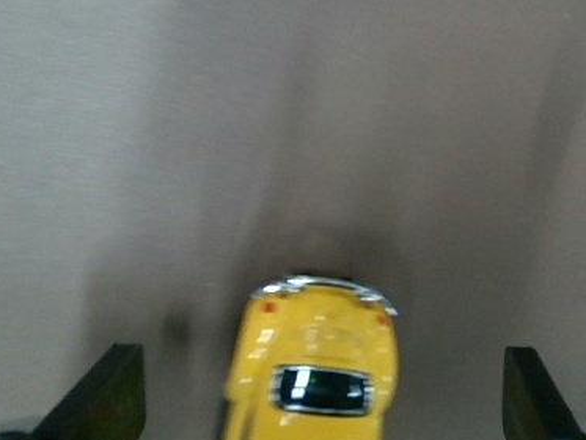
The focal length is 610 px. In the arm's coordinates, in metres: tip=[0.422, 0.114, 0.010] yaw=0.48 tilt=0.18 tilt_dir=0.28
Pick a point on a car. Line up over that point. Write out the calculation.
Car: pixel (308, 390)
Spot straight below the gripper: (326, 361)
Offset right in the image ≈ -0.005 m
Offset up in the image ≈ -0.004 m
Image right, in the arm's axes = (cos(yaw), sin(yaw)) = (cos(0.48), sin(0.48)) = (0.887, 0.462)
Image up, in the arm's axes = (-sin(yaw), cos(yaw)) = (-0.462, 0.887)
Move = offset right × image right + offset up × image up = -0.005 × (0.887, 0.462) + (-0.004) × (-0.462, 0.887) = (-0.003, -0.006) m
Target = tip + move = (0.422, 0.114) + (-0.003, -0.006) = (0.419, 0.108) m
Distance to move = √((-0.003)² + (-0.006)²) = 0.007 m
Lined up to begin with (within 0.02 m)? 0.007 < 0.02, so yes
